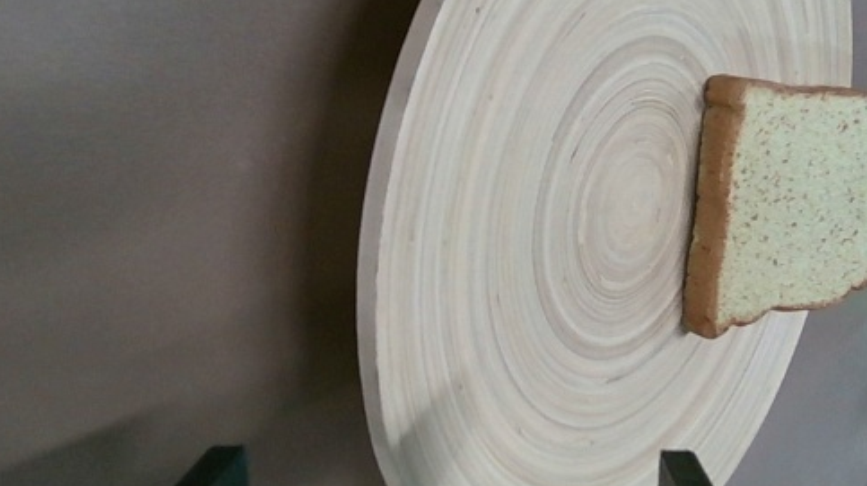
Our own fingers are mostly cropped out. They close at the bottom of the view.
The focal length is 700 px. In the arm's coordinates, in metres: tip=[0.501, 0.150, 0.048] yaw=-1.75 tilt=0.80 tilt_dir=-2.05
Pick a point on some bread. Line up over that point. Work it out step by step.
Bread: at (803, 203)
Spot straight below the gripper: (408, 431)
Gap right in the image ≈ 0.227 m
Gap up in the image ≈ 0.009 m
Image right, in the arm's axes = (cos(yaw), sin(yaw)) = (cos(-1.75), sin(-1.75)) = (-0.178, -0.984)
Image up, in the arm's axes = (-sin(yaw), cos(yaw)) = (0.984, -0.178)
Move = gap right · image right + gap up · image up = 0.227 · (-0.178, -0.984) + 0.009 · (0.984, -0.178) = (-0.032, -0.225) m
Goal = tip + move = (0.501, 0.150) + (-0.032, -0.225) = (0.469, -0.075) m
Distance to move = √((-0.032)² + (-0.225)²) = 0.227 m
Lined up before moving (within 0.02 m)? 0.227 ≥ 0.02, so no
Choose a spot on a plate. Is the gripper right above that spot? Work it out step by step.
Plate: at (548, 230)
Spot straight below the gripper: (408, 431)
Gap right in the image ≈ 0.082 m
Gap up in the image ≈ 0.027 m
Image right, in the arm's axes = (cos(yaw), sin(yaw)) = (cos(-1.75), sin(-1.75)) = (-0.178, -0.984)
Image up, in the arm's axes = (-sin(yaw), cos(yaw)) = (0.984, -0.178)
Move = gap right · image right + gap up · image up = 0.082 · (-0.178, -0.984) + 0.027 · (0.984, -0.178) = (0.012, -0.085) m
Goal = tip + move = (0.501, 0.150) + (0.012, -0.085) = (0.513, 0.065) m
Distance to move = √(0.012² + (-0.085)²) = 0.086 m
Lined up (within 0.02 m)? 0.086 ≥ 0.02, so no
